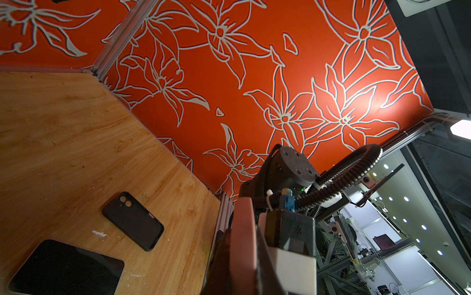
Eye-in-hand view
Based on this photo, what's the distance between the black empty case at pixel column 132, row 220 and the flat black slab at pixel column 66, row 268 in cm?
Straight line: 13.8 cm.
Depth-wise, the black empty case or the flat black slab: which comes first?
Should be the flat black slab.
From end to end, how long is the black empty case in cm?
Best guess, 15.2 cm.
